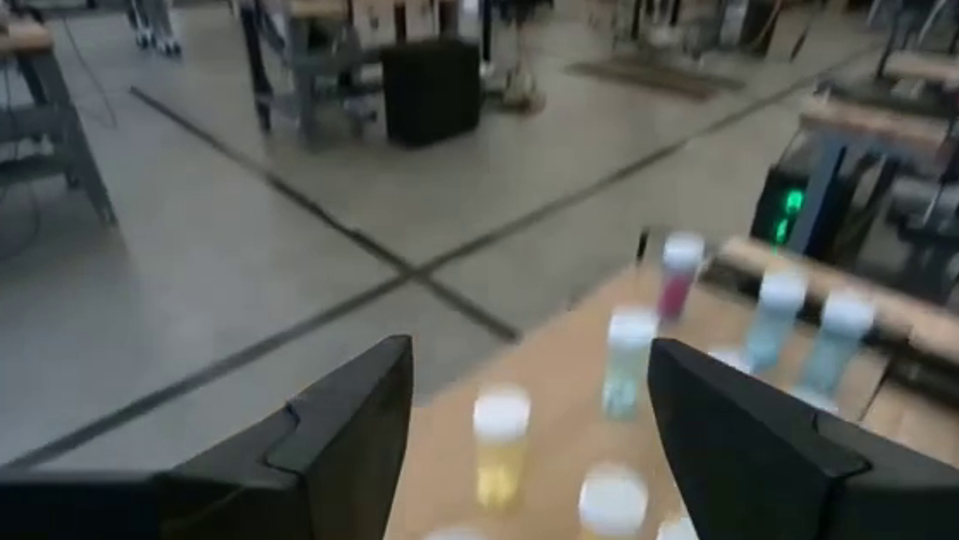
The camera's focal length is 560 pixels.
(1) If the bottle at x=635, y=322 were slid to the white cap at x=612, y=492, which way would it move in the image, down or up?
[A] up
[B] down
Solution: B
(2) Which horizontal direction, as seen in the wrist camera image, should the white cap at x=612, y=492 be moved so it's aligned with the gripper?
[A] right
[B] left
Solution: B
(3) State whether the gripper appears to the left or right of the bottle in the photo.
[A] right
[B] left
Solution: B
(4) Say the robot moves its gripper 10cm forward in the direction it's pointing. Would the fingertips end up short of where they'd be level with the bottle?
[A] No
[B] Yes
Solution: B
